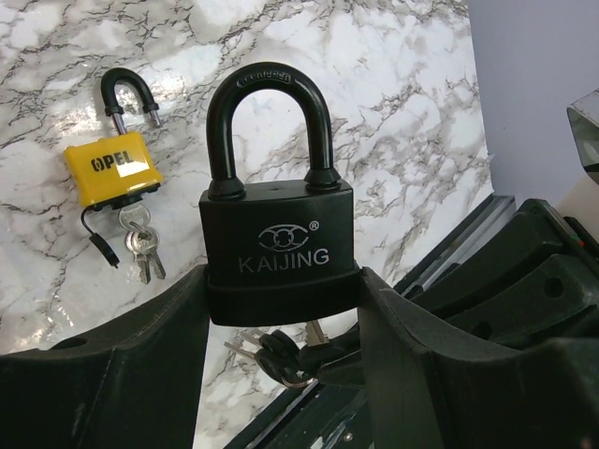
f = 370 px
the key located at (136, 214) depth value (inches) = 9.2
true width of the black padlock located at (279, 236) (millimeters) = 50
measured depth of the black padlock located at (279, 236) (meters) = 0.121
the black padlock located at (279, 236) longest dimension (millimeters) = 87
